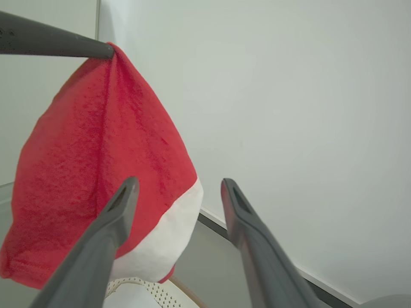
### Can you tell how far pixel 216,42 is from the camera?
It's roughly 0.672 m from the lens.

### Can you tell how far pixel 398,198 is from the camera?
It's roughly 0.534 m from the lens.

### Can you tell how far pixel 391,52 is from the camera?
It's roughly 0.489 m from the lens.

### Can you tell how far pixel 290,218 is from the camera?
It's roughly 0.678 m from the lens.

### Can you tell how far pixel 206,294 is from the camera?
It's roughly 0.577 m from the lens.

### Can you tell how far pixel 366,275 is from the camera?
It's roughly 0.602 m from the lens.

